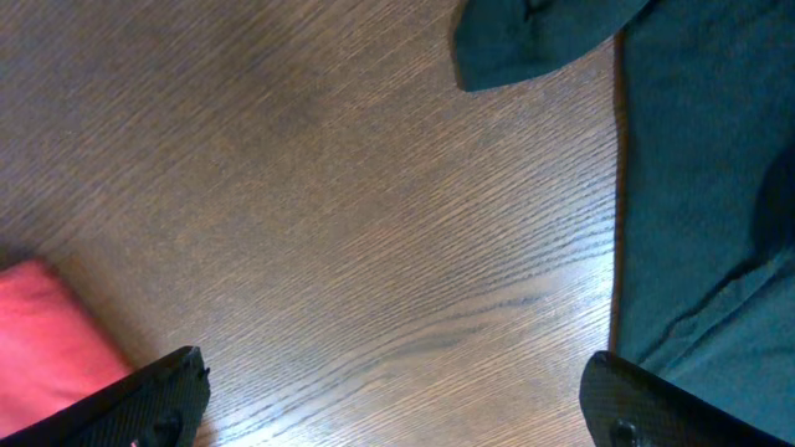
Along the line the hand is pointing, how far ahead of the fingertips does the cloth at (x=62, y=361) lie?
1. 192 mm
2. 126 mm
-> 2
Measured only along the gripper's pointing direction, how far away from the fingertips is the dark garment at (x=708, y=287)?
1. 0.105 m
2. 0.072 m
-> 1
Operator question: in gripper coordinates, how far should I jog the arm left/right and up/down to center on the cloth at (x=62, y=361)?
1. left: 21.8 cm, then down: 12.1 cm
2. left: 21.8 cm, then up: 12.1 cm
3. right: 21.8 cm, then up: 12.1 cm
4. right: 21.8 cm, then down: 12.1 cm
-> 1
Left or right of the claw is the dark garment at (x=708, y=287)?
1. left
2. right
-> 2
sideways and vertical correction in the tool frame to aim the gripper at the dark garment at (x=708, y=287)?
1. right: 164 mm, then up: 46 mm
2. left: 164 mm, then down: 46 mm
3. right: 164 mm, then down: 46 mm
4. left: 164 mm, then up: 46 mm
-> 3
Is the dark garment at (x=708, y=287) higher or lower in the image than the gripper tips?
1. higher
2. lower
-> 1
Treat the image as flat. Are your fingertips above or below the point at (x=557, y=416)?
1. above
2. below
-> 1
